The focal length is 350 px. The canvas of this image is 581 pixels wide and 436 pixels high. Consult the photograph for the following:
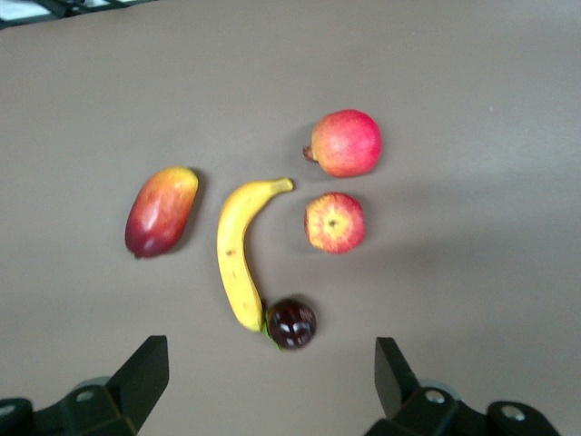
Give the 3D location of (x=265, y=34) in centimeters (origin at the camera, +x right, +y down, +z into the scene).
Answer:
(-3.4, -23.0, 43.1)

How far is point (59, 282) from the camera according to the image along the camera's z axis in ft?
1.539

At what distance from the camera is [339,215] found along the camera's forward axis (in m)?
0.376

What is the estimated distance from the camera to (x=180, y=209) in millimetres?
407

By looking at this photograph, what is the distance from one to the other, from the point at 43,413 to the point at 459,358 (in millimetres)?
454

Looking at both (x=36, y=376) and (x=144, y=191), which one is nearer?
(x=144, y=191)

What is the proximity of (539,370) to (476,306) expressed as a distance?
112 mm

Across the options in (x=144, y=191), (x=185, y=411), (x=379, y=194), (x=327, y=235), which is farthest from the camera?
(x=185, y=411)

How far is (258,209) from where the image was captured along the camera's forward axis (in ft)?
1.380

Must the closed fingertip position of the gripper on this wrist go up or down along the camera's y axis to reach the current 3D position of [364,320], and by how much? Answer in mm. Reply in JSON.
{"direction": "down", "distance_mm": 62}

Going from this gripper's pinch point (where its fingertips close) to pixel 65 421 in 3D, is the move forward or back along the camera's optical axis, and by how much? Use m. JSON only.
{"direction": "back", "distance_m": 0.069}

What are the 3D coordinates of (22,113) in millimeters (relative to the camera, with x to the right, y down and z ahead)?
(-356, -143, 458)

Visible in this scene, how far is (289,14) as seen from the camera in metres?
0.427

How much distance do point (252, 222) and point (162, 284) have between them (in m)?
0.146

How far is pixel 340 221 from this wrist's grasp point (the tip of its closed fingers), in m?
0.229

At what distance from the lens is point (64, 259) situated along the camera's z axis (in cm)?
46.7

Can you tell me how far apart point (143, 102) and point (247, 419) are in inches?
17.11

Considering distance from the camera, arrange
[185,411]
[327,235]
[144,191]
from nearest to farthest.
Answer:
[327,235] → [144,191] → [185,411]

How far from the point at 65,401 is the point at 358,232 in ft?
1.013

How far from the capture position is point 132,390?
0.385 feet

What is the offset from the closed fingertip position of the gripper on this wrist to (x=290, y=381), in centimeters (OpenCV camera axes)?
(0.7, 14.6, 29.2)

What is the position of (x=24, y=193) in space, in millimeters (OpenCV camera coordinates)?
(-359, -37, 465)

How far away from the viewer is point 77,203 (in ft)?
1.511

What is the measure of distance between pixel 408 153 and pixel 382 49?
0.422 ft

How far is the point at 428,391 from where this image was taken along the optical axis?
0.353ft

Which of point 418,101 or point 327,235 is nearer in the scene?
point 327,235
